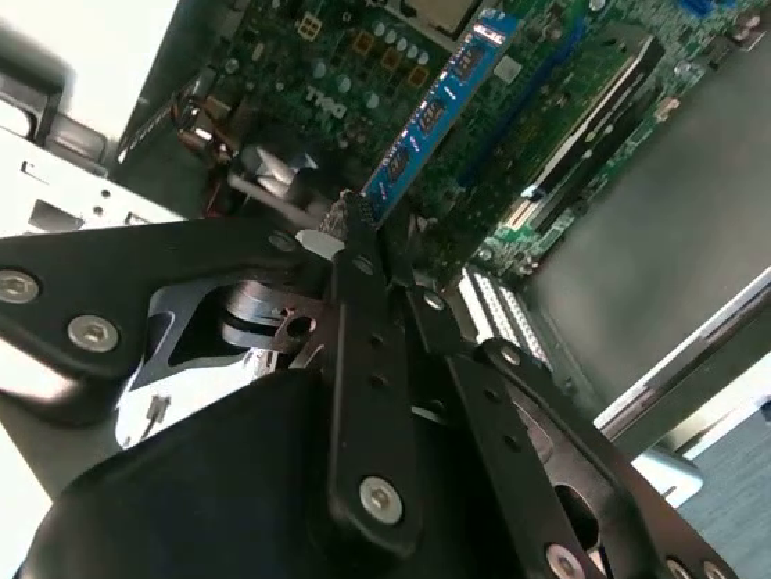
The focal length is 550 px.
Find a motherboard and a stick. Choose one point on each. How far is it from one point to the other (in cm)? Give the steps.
Motherboard: pixel (341, 27), depth: about 30.6 cm
Stick: pixel (438, 102), depth: about 15.6 cm
Offset in the image plane: about 9.1 cm
Depth offset = 30.6 - 15.6 = 15.0 cm
Total distance = sqrt(offset in the image plane^2 + depth offset^2) = sqrt(9.1^2 + 15.0^2) = 17.5 cm
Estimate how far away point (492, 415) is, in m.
0.09
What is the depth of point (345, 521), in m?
0.06
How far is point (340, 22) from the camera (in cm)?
30.4
